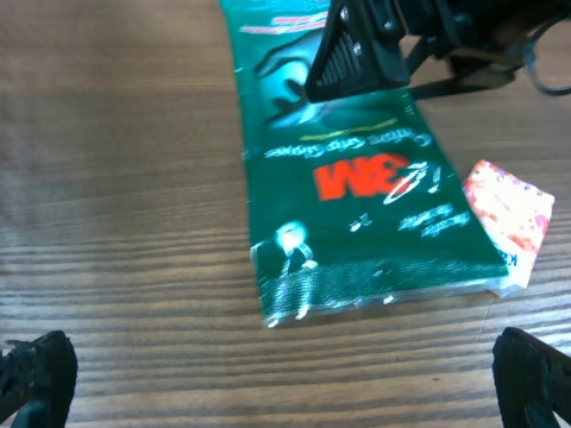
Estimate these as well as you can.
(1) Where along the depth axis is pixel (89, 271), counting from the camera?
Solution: 0.219 meters.
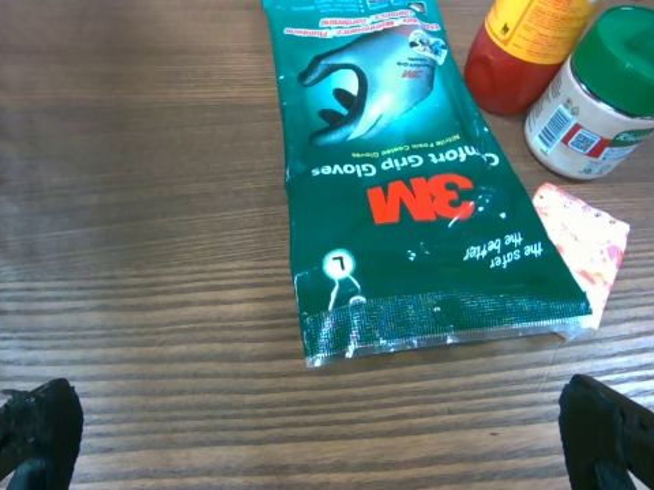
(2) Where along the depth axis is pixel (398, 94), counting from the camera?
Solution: 0.285 meters.
